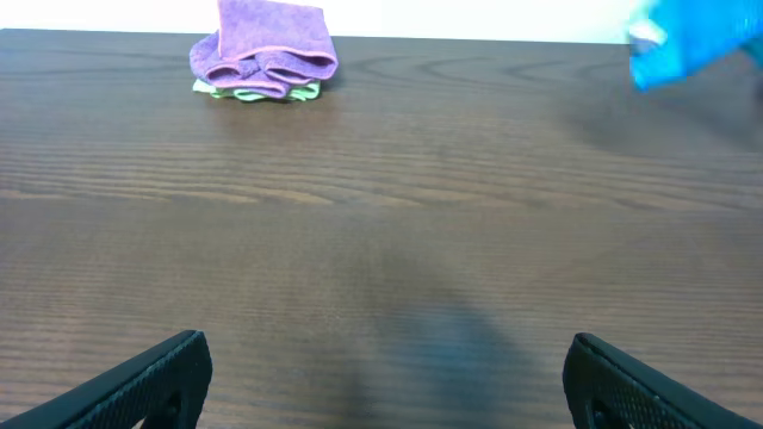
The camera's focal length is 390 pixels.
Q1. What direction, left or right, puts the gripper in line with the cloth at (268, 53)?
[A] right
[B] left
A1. B

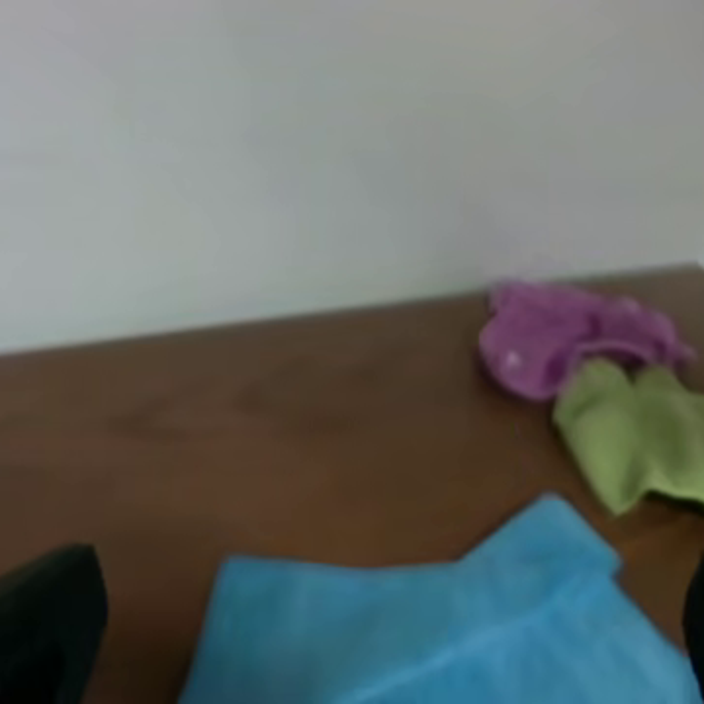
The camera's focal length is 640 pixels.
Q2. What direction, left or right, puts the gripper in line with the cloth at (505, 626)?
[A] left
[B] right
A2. B

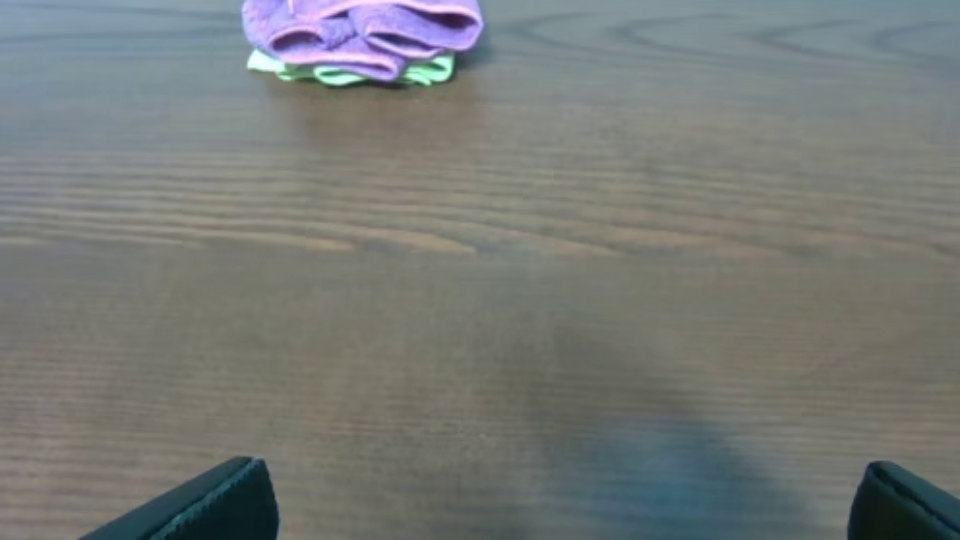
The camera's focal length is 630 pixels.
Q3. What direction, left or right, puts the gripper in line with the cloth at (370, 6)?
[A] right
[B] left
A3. B

